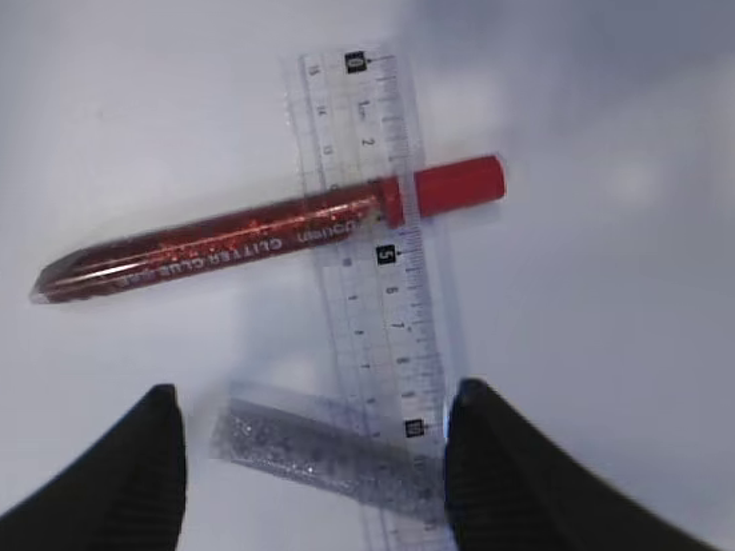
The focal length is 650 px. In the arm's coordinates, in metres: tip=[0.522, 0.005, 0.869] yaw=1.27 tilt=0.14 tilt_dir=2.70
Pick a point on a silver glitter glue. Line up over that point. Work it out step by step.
Silver glitter glue: at (323, 455)
Spot straight below the gripper: (302, 275)
Gap right in the image: about 0.005 m
Gap up in the image: about -0.051 m
Image right, in the arm's axes = (cos(yaw), sin(yaw)) = (cos(1.27), sin(1.27)) = (0.296, 0.955)
Image up, in the arm's axes = (-sin(yaw), cos(yaw)) = (-0.955, 0.296)
Move = gap right * image right + gap up * image up = 0.005 * (0.296, 0.955) + (-0.051) * (-0.955, 0.296) = (0.050, -0.010) m
New position = tip + move = (0.522, 0.005) + (0.050, -0.010) = (0.572, -0.005) m
Distance to move = sqrt(0.050^2 + (-0.010)^2) = 0.051 m
Lined up already (within 0.02 m)? 0.051 >= 0.02, so no
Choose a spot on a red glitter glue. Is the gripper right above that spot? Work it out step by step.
Red glitter glue: at (268, 231)
Spot straight below the gripper: (302, 275)
Gap right in the image: about -0.010 m
Gap up in the image: about 0.016 m
Image right, in the arm's axes = (cos(yaw), sin(yaw)) = (cos(1.27), sin(1.27)) = (0.296, 0.955)
Image up, in the arm's axes = (-sin(yaw), cos(yaw)) = (-0.955, 0.296)
Move = gap right * image right + gap up * image up = -0.010 * (0.296, 0.955) + 0.016 * (-0.955, 0.296) = (-0.018, -0.005) m
New position = tip + move = (0.522, 0.005) + (-0.018, -0.005) = (0.504, 0.000) m
Distance to move = sqrt((-0.018)^2 + (-0.005)^2) = 0.019 m
Lined up (within 0.02 m)? 0.019 < 0.02, so yes
